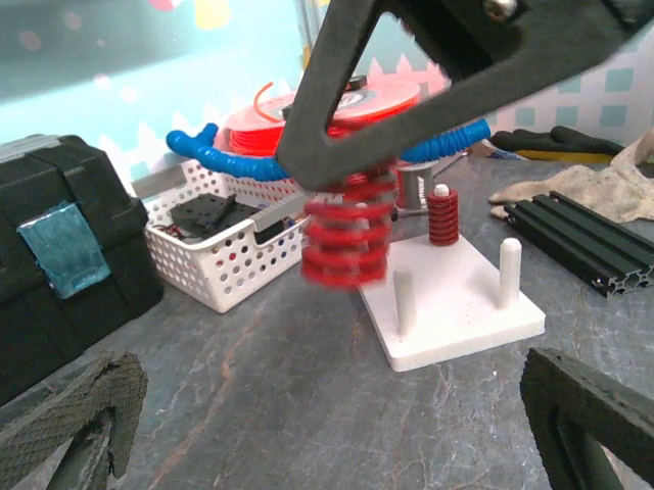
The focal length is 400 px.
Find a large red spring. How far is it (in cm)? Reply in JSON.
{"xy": [441, 199], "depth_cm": 38.6}
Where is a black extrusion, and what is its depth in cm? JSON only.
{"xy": [605, 254], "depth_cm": 33.5}
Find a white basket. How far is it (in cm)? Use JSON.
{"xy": [221, 270], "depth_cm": 38.1}
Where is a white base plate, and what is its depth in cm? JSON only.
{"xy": [460, 322], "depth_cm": 30.8}
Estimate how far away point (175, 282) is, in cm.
44.7
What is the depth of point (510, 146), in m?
0.64
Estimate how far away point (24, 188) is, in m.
0.32
